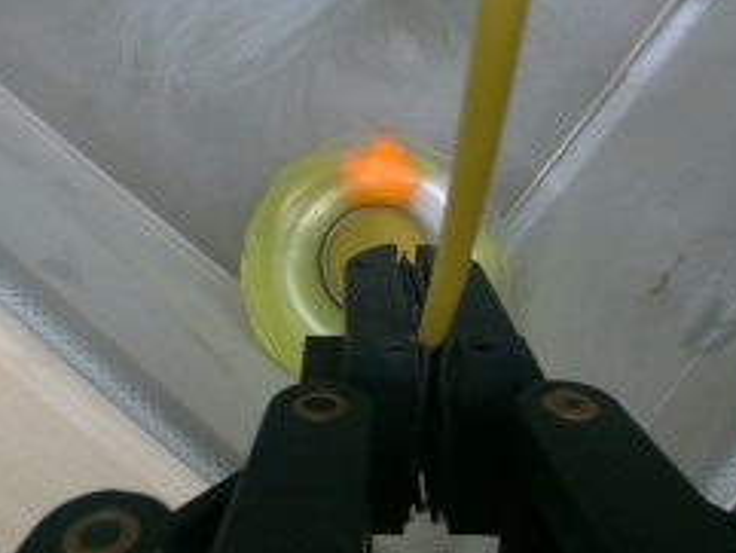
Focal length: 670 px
Tell me the distance from the viewpoint to the point at (325, 68). Give it in cm. Leave out the unit.

28.3

Is the camera closer to the point at (38, 468) than to the point at (471, 472)? (yes/no)

No

Tell me the distance from the viewpoint to the point at (441, 349). Give it in cm. Leave out the unit.

8.8

What's the camera depth reading for the point at (719, 331) (cm)? Leave out the unit.

12.5

Find the real distance, not the image one, between the point at (426, 53) and the point at (471, 472). Give it in cm. Leave out the unit.

23.4

